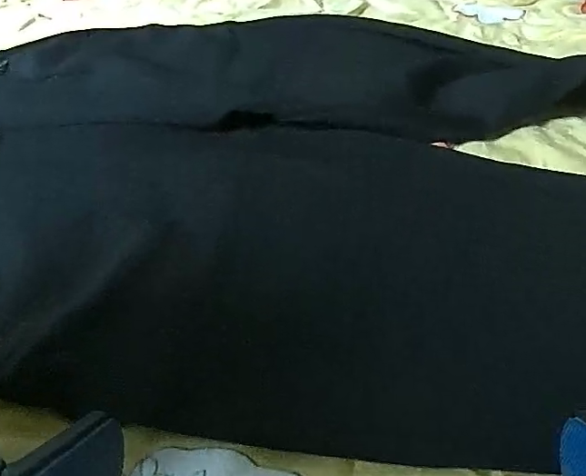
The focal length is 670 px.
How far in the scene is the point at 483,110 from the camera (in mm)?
395

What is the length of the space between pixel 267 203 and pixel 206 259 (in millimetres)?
47

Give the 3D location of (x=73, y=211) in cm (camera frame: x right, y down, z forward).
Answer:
(-10.4, -1.3, 31.3)

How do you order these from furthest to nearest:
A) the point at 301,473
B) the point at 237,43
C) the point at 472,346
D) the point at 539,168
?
the point at 237,43, the point at 539,168, the point at 472,346, the point at 301,473

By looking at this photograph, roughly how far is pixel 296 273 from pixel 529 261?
0.10m

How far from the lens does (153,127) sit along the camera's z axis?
38.1cm

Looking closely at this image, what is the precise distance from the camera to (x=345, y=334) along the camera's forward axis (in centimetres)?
24.4

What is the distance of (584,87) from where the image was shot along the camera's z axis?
0.41 meters

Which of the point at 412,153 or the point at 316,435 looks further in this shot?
the point at 412,153

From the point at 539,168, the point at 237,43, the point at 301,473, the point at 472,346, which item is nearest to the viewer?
the point at 301,473

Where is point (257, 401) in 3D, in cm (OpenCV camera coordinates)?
(-1.2, 5.3, 21.8)

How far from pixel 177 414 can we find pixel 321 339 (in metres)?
0.06

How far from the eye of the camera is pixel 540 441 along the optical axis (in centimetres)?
19.7

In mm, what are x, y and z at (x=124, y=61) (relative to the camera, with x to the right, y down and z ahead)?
(-119, -124, 459)

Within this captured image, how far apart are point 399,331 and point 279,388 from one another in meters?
0.05

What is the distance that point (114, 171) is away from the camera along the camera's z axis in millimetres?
340

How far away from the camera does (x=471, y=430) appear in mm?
204

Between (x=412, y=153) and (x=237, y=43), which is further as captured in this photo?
(x=237, y=43)

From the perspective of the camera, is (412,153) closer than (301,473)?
No

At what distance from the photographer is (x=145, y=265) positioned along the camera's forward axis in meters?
0.28

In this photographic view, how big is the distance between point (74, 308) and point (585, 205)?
0.23 metres

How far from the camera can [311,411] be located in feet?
0.70

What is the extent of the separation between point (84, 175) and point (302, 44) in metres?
0.21
